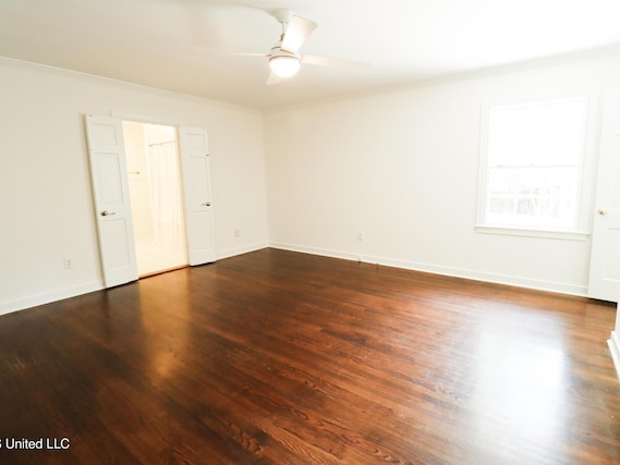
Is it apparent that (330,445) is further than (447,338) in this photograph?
No

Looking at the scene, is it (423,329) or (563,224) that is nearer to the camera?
(423,329)

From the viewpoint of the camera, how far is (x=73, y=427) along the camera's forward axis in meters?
1.86

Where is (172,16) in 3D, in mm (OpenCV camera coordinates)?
(-1040, -1640, 2499)

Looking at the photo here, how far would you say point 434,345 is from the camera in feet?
8.35

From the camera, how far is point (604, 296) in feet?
10.5

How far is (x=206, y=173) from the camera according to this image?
5.18 meters

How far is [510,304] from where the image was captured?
3267 mm

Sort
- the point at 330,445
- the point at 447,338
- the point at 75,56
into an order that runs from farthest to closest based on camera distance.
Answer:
1. the point at 75,56
2. the point at 447,338
3. the point at 330,445

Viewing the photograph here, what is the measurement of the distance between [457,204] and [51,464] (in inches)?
169

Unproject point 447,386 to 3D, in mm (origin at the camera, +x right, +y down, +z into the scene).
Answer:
(893, 997, 2061)

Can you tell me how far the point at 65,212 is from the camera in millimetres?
3869

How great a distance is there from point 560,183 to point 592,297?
127cm

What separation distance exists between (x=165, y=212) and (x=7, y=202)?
278 centimetres

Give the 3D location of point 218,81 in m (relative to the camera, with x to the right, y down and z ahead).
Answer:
(-1.15, -1.91, 4.12)

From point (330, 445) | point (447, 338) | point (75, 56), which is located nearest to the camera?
point (330, 445)

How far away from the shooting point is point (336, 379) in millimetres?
2176

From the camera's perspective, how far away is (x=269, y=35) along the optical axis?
2827mm

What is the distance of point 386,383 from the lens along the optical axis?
211 cm

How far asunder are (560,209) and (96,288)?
5.63m

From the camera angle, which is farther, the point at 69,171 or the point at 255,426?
the point at 69,171

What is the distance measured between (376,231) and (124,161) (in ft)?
11.7

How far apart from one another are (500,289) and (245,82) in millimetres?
4031
